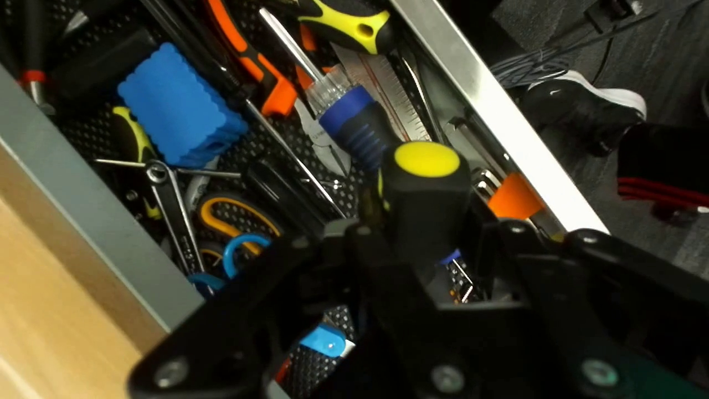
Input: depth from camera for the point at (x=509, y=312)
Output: about 9.2 cm
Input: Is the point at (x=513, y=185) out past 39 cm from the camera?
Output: no
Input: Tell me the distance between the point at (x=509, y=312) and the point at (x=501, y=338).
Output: about 0.9 cm
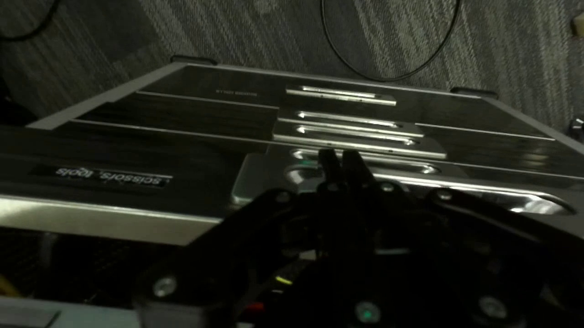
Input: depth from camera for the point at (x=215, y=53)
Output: about 101.2 cm
